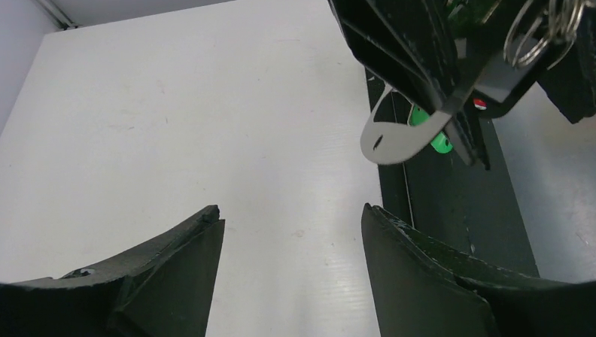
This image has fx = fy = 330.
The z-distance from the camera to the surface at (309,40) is 23.0 in.
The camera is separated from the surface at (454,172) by 17.2 in.
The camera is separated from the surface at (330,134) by 19.5 in.
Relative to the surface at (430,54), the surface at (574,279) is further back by 10.3 in.
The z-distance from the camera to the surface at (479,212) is 16.1 in.
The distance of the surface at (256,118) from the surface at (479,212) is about 13.7 in.
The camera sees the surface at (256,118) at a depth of 20.9 in.
